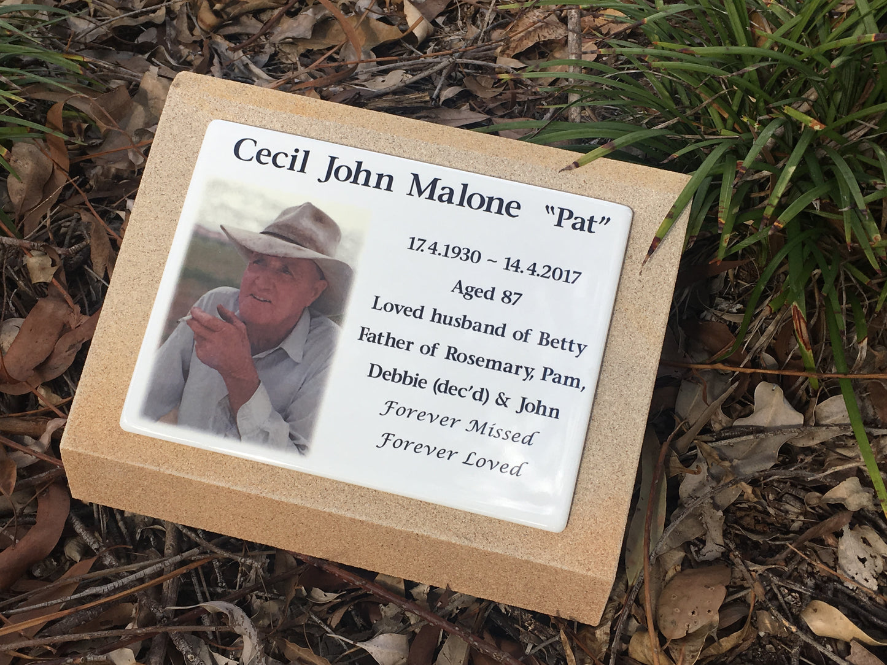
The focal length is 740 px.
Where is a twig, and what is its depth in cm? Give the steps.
Position in the image: (111, 585)
Endpoints: (8, 615), (199, 551)
Size in pixels = sqrt((199 - 8)^2 + (615 - 551)^2) = 201 px
Real size ≈ 9.6 cm
Depth = focal length * real size / size in pixels = 740 * 9.6 / 201 = 35.3 cm
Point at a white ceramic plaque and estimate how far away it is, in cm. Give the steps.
Position in the image: (408, 322)
Endpoints: (174, 241), (592, 390)
Size in pixels = sqrt((592 - 174)^2 + (390 - 241)^2) = 444 px
Real size ≈ 19.5 cm
Depth = focal length * real size / size in pixels = 740 * 19.5 / 444 = 32.5 cm
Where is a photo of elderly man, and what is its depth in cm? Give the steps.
Position in the image: (258, 338)
Endpoints: (207, 430), (327, 215)
Size in pixels = sqrt((327 - 207)^2 + (430 - 215)^2) = 246 px
Real size ≈ 10.9 cm
Depth = focal length * real size / size in pixels = 740 * 10.9 / 246 = 32.8 cm
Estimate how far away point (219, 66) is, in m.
0.423
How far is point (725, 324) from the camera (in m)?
0.373
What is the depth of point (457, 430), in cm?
31.8
